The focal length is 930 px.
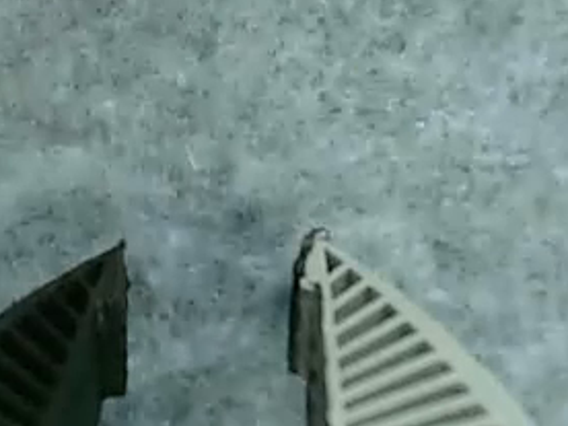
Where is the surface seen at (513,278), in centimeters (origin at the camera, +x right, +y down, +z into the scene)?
(3.0, 0.9, 13.1)

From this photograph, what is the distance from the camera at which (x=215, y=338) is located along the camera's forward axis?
5.18 inches

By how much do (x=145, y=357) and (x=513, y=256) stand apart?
0.052m

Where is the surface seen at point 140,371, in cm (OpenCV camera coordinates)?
(-2.0, 2.2, 13.2)

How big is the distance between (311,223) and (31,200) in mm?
40

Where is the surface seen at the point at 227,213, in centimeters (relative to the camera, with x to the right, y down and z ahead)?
(-0.8, 0.0, 13.1)

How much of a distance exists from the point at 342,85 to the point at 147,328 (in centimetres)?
4.4

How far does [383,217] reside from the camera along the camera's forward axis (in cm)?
13.1

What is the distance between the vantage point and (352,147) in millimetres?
131

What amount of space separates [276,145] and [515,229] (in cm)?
3.4

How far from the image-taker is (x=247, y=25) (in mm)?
130

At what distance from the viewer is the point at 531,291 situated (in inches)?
5.17

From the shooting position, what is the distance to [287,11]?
5.12 inches

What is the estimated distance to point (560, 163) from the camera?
0.429 feet

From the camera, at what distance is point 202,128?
0.131 metres

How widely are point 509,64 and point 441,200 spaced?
2.1 cm

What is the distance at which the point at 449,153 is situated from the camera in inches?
5.15
